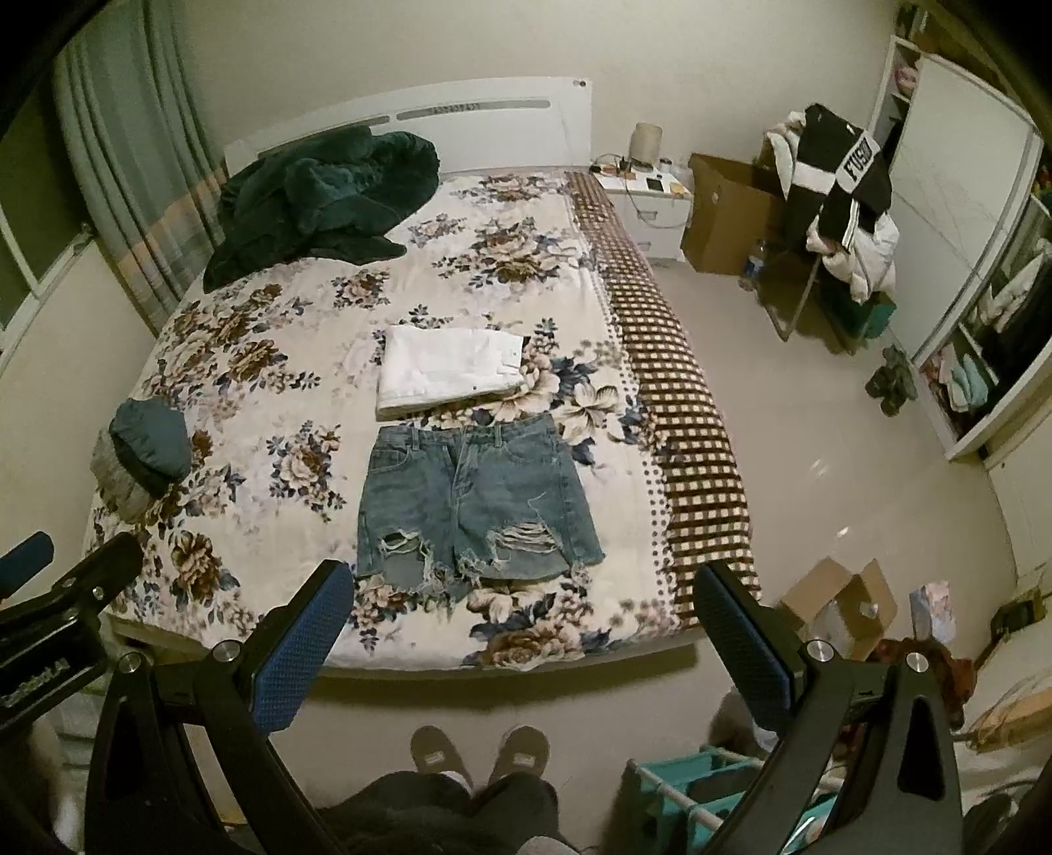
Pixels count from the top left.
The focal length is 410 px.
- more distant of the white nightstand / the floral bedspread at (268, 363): white nightstand
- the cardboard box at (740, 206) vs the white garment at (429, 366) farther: cardboard box
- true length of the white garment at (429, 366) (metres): 0.331
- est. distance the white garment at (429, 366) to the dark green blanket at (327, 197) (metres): 0.946
